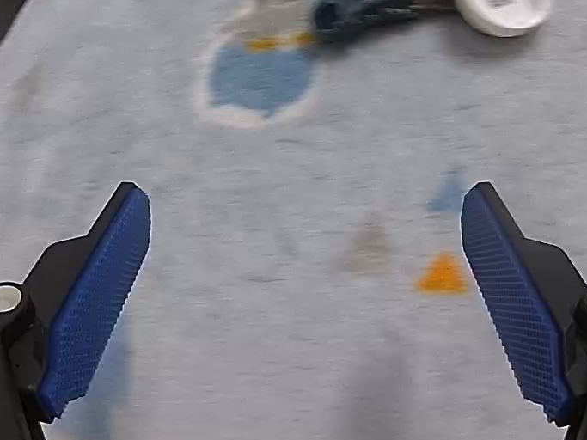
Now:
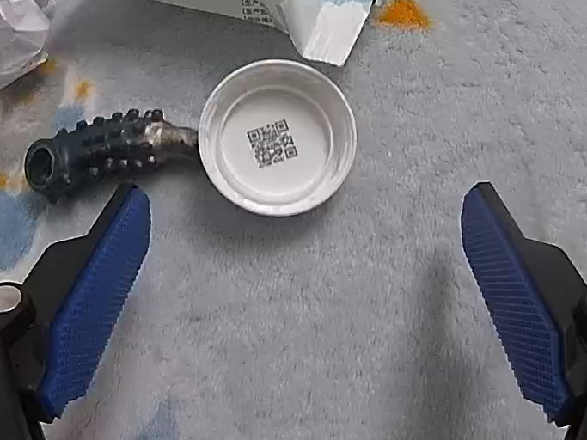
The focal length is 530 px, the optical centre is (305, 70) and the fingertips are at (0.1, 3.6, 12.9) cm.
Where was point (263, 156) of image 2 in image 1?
[492, 2]
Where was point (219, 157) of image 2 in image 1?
[471, 0]
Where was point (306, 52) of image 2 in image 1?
out of view
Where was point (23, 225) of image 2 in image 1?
[302, 69]
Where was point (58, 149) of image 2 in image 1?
[343, 3]
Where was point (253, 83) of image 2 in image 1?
out of view
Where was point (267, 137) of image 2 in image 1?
out of view
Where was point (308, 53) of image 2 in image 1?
out of view
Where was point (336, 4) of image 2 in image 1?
out of view
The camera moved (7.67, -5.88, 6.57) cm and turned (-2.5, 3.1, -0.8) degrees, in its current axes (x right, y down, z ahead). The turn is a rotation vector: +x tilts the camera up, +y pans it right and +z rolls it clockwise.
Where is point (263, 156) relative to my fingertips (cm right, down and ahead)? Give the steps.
Match in image 1: (492, 2)
Lens distortion: too large to triangulate
Depth ≈ 14.0 cm
Right of the camera = (x − centre x) × depth / focal length = (263 − 305) × 14.0 / 530 = -1.1 cm
Down from the camera = (y − centre y) × depth / focal length = (156 − 70) × 14.0 / 530 = 2.3 cm
Offset = (right, down, depth) − fingertips = (-1.1, 2.3, 14.0) − (0.1, 3.6, 12.9) = (-1.2, -1.3, 1.1) cm
Between the fingers? maybe
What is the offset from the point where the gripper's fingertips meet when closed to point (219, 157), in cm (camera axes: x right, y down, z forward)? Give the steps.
Match in image 1: (471, 0)
Lens distortion: small
With the camera's turn undone = (471, 0) rotated by (2.5, -3.1, 0.8) degrees = (442, -20)
Parallax in x = 442 − 219 = 223 px
Pixels from centre = 442 − 305 = 137 px
Depth = (focal length × move right − pixels from centre × move ahead) / parallax = (530 × 7.67 − 137 × 6.57) / 223 = (4065.1 − 900.09) / 223 = 3165.01 / 223 = 14.2 cm
Right of the camera = (x − centre x) × depth / focal length = (219 − 305) × 14.2 / 530 = -2.3 cm
Down from the camera = (y − centre y) × depth / focal length = (157 − 70) × 14.2 / 530 = 2.3 cm
Offset = (right, down, depth) − fingertips = (-2.3, 2.3, 14.2) − (0.1, 3.6, 12.9) = (-2.4, -1.3, 1.3) cm
Between the fingers? no
